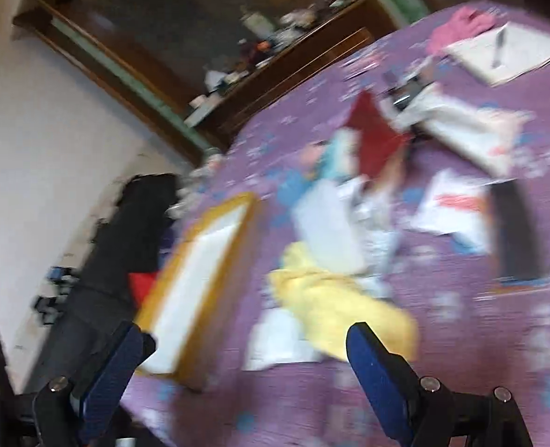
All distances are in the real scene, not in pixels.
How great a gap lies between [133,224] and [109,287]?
373mm

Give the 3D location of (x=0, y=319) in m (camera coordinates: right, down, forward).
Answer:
(-1.266, 0.423, 0.817)

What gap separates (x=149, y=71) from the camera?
4.613 feet

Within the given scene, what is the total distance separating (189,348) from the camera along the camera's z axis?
9.56 inches

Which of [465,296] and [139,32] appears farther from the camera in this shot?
[139,32]

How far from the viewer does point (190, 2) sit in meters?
1.15

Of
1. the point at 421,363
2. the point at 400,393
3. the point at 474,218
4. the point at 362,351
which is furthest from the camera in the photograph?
the point at 474,218

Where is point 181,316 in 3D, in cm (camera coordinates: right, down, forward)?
(-13.0, 13.1, 37.4)

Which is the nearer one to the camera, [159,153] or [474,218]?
[474,218]

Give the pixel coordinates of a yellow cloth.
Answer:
(335,303)

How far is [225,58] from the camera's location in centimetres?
136.7

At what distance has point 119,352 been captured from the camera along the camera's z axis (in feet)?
0.26

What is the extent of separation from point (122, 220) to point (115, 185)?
1.082 feet

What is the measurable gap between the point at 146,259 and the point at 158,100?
89.5 centimetres

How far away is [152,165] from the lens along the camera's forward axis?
1.79m

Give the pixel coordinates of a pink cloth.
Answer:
(461, 26)

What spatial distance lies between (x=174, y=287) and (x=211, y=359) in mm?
217

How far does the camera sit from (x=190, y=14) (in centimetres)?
120.8

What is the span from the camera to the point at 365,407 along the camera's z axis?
0.454 feet
